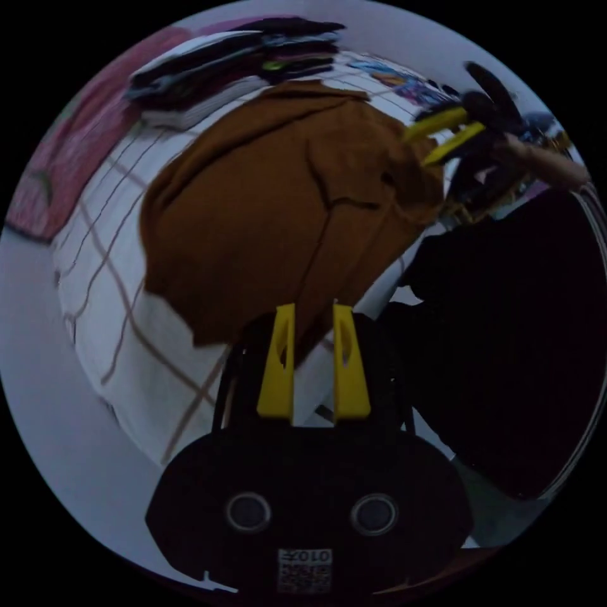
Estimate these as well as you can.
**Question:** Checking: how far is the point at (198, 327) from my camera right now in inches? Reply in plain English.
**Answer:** That's 8.7 inches.

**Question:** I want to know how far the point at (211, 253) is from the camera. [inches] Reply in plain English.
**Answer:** I'd say 8.5 inches.

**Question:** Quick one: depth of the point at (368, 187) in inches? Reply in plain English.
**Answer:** About 8.2 inches.

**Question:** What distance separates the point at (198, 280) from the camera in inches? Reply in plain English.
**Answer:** Close to 8.5 inches.

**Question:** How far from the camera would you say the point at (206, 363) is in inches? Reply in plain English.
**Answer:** Close to 8.9 inches.

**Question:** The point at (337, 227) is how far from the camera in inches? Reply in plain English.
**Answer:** Around 8.6 inches.

